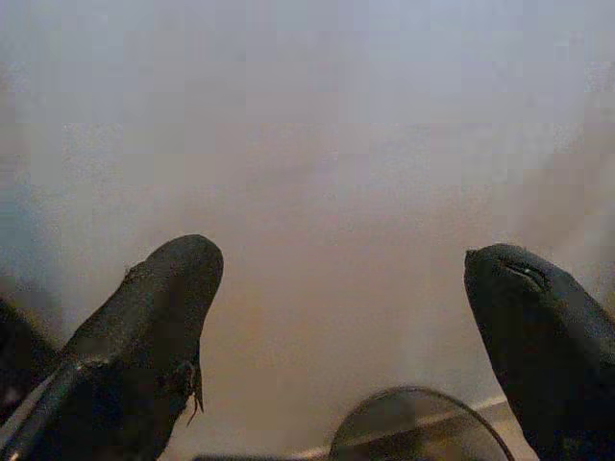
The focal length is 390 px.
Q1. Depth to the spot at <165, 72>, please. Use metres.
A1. 0.268 metres.

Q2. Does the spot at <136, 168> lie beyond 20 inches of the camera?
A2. No.

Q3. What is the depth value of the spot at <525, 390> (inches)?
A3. 2.9 inches.

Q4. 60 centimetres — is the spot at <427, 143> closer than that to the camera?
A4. Yes.

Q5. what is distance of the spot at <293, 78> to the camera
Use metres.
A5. 0.294 metres.

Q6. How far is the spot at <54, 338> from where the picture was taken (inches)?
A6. 15.5 inches.

